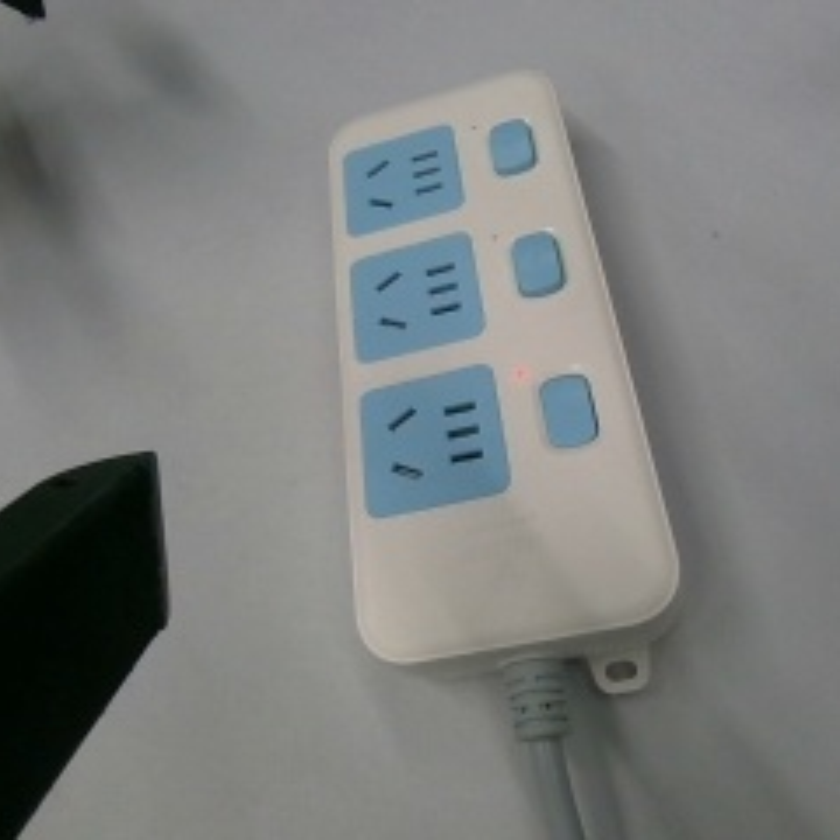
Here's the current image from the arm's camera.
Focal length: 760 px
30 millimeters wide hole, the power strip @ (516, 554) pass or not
no
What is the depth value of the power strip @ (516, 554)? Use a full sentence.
From where the picture was taken, the power strip @ (516, 554) is about 16.3 centimeters away.
